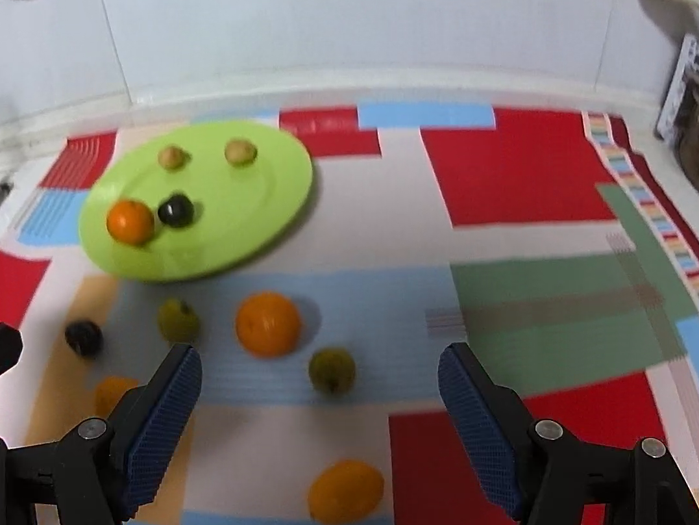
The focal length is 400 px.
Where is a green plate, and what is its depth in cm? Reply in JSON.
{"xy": [243, 206], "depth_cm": 33.3}
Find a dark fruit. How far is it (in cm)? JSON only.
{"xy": [175, 212], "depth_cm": 30.5}
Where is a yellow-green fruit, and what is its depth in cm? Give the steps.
Pixel: (333, 370)
Edge pixels: (308, 371), (355, 371)
Apparent size = 355 - 308 = 47 px
Real size ~ 2.6 cm
Distance from the camera = focal length * real size / apparent size = 400 * 2.6 / 47 = 22.1 cm
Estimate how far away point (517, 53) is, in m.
0.38
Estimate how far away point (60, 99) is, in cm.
42.0
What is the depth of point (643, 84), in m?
0.38
